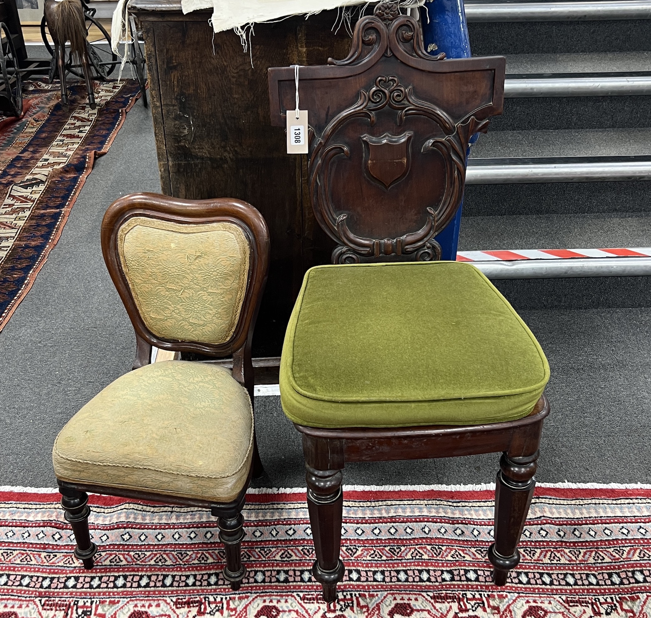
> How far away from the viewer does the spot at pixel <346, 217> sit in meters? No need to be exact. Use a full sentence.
From the viewpoint of this photo, the spot at pixel <346, 217> is 1.8 m away.
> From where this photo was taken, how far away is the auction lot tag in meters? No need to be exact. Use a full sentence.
The distance from the camera to the auction lot tag comes out to 1.7 m.
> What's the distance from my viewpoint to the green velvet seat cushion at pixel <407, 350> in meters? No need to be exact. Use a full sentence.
Seen from the camera, the green velvet seat cushion at pixel <407, 350> lies at a depth of 1.5 m.
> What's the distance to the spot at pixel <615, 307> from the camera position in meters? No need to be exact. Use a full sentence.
The spot at pixel <615, 307> appears at a camera distance of 2.4 m.
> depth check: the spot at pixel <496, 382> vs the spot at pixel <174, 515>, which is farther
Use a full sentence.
Between the spot at pixel <496, 382> and the spot at pixel <174, 515>, the one lying at greater depth is the spot at pixel <174, 515>.
